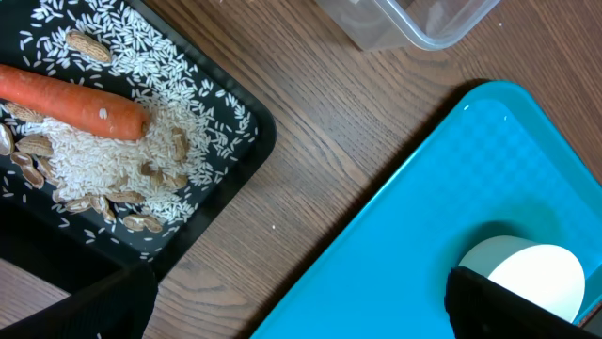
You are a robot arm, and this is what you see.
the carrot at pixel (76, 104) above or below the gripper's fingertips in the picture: above
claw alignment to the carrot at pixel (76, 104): left: 0.146 m, up: 0.025 m
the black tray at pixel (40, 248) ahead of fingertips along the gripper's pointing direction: 0.101 m
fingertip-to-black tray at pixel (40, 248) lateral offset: left: 0.190 m
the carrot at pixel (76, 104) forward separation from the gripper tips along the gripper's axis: 0.124 m
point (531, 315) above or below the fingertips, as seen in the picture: below
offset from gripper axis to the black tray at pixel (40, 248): left: 0.190 m, down: 0.075 m
